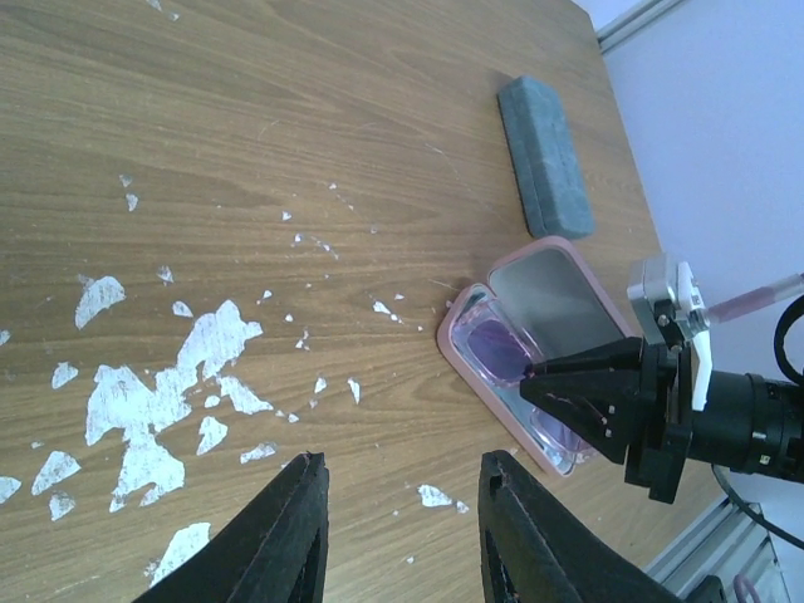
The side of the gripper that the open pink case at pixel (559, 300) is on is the right.
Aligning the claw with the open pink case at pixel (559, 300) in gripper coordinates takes 11.7 cm to the right and 8.1 cm down.
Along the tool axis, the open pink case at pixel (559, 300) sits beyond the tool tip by 25.9 cm.
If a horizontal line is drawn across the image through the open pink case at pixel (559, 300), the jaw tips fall below it.
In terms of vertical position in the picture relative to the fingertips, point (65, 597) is further down.
